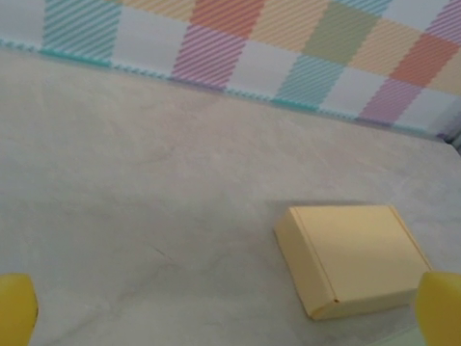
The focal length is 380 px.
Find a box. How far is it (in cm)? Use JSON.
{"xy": [355, 259], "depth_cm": 37.4}
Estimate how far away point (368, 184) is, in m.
0.541
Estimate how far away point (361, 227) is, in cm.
40.9
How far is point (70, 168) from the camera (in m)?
0.374
